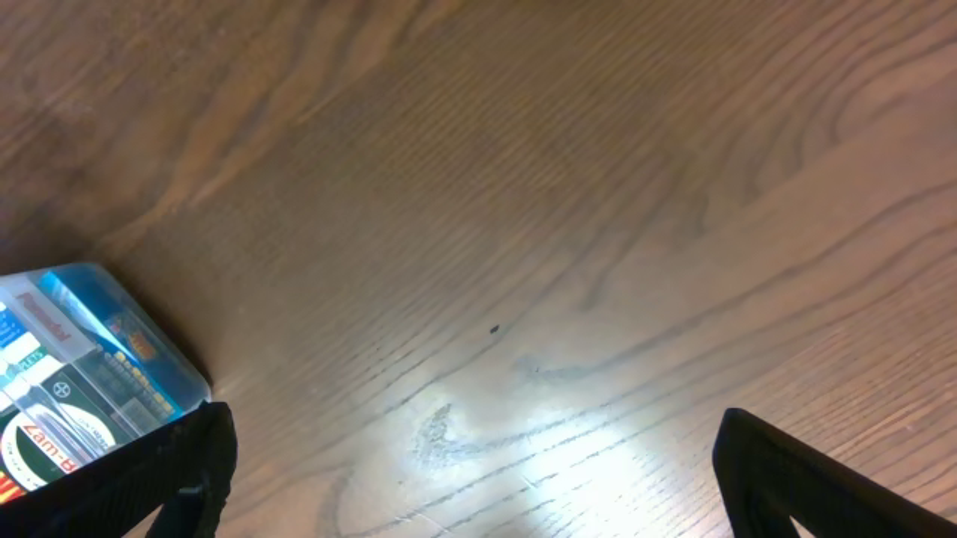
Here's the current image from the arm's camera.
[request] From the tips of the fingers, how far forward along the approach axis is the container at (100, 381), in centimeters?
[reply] The forward distance from the fingertips along the gripper's pointing direction to the container at (100, 381) is 12.3 centimeters.
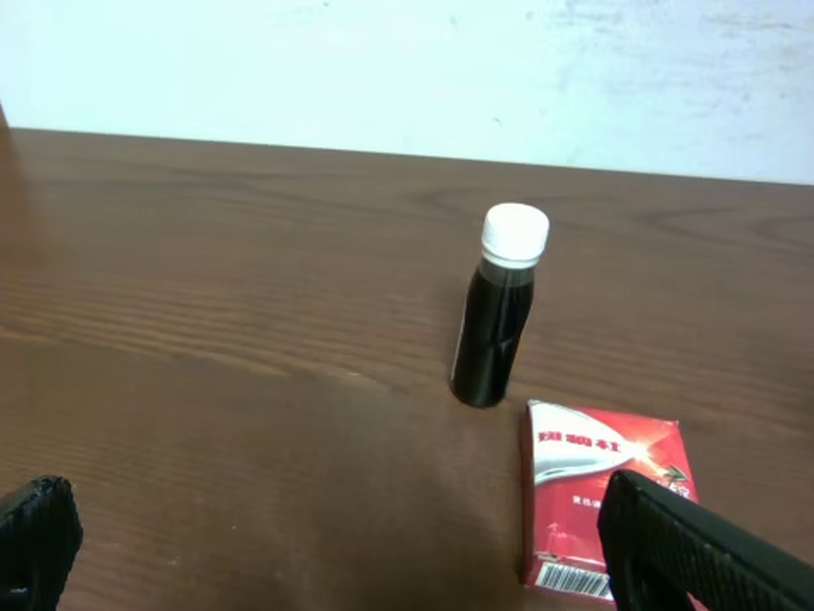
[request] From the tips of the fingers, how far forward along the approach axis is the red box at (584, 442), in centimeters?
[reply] The forward distance from the fingertips along the gripper's pointing direction to the red box at (584, 442) is 13.3 centimeters.
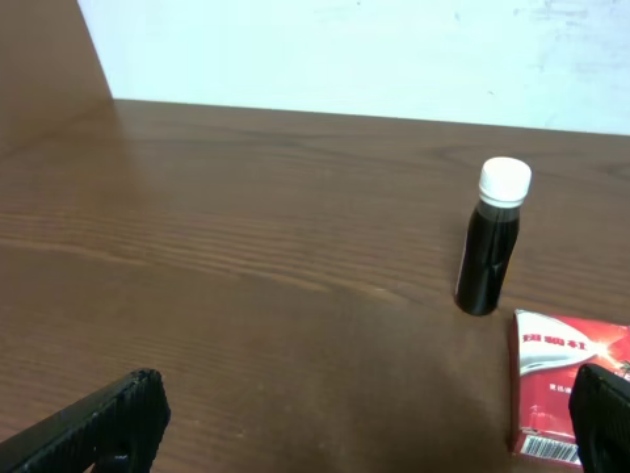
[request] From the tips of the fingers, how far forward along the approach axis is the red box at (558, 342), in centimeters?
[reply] The forward distance from the fingertips along the gripper's pointing direction to the red box at (558, 342) is 13.3 centimeters.
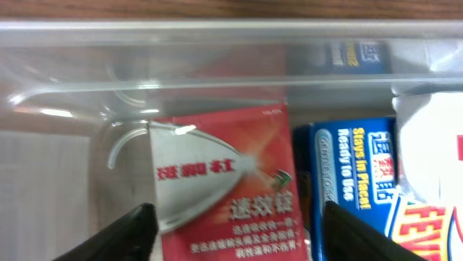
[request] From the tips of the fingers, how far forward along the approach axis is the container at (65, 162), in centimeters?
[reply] The forward distance from the fingertips along the gripper's pointing direction to the container at (65, 162) is 4.4 centimeters.
